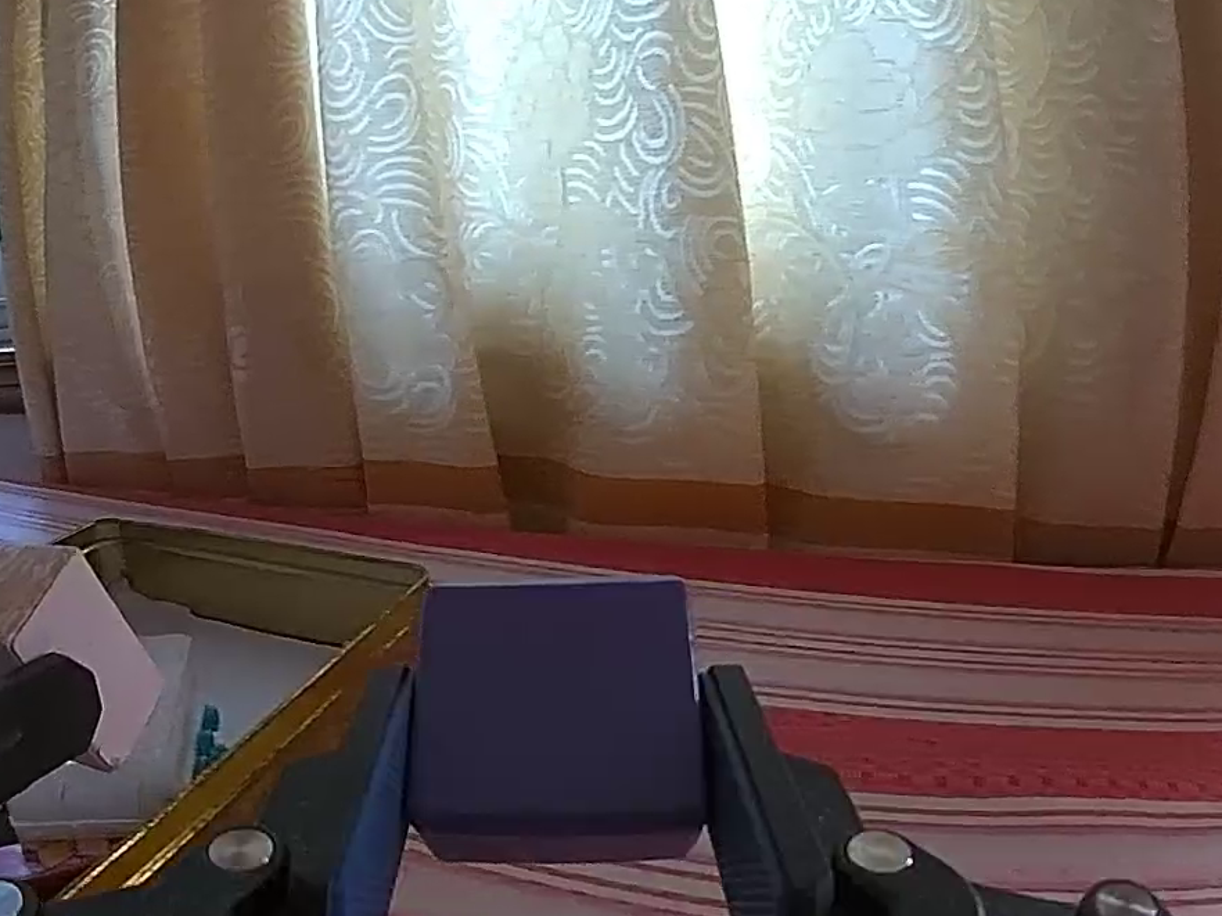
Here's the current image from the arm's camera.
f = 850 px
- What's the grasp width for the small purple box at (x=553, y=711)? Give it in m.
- Around 0.038 meters.
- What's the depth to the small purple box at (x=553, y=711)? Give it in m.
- Around 0.109 meters.
